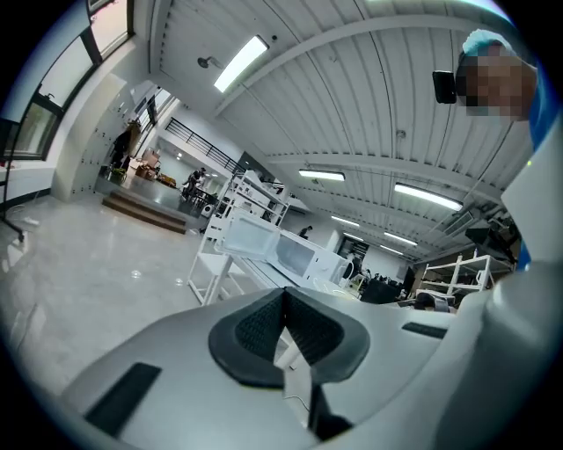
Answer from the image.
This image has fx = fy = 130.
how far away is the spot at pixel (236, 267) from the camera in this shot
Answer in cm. 107.4 centimetres
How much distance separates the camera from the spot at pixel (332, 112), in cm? 158.9 centimetres
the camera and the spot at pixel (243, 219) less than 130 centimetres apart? Yes
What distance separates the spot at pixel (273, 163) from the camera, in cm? 411.1 centimetres
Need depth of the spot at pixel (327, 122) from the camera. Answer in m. 1.824 metres
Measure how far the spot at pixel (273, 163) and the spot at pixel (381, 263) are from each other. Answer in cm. 525.9 centimetres
